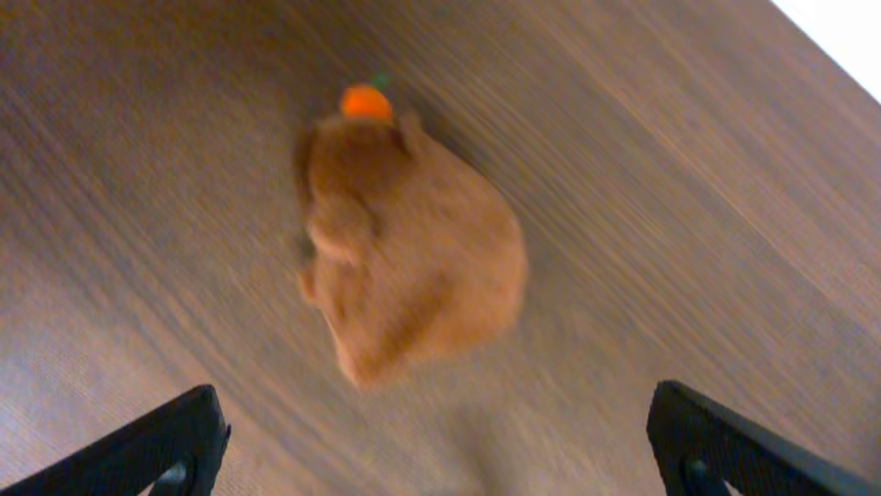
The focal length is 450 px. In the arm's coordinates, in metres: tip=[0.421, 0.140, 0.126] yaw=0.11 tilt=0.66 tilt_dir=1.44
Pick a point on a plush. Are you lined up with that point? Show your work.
Plush: at (415, 273)
Going straight down, the gripper lands at: (391, 362)
Gap right in the picture ≈ 0.001 m
Gap up in the picture ≈ 0.035 m
Picture right, in the arm's axes = (cos(yaw), sin(yaw)) = (cos(0.11), sin(0.11)) = (0.994, 0.110)
Picture up, in the arm's axes = (-sin(yaw), cos(yaw)) = (-0.110, 0.994)
Move = gap right · picture right + gap up · picture up = 0.001 · (0.994, 0.110) + 0.035 · (-0.110, 0.994) = (-0.003, 0.035) m
New position = tip + move = (0.421, 0.140) + (-0.003, 0.035) = (0.418, 0.175) m
Length of the move = √((-0.003)² + 0.035²) = 0.035 m
Lined up (within 0.02 m)? 0.035 ≥ 0.02, so no
